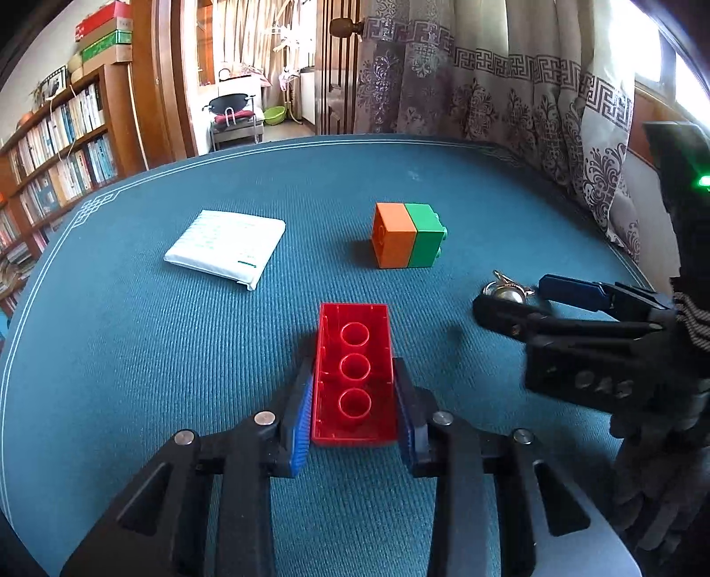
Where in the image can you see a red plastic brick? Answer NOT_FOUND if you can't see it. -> [354, 375]
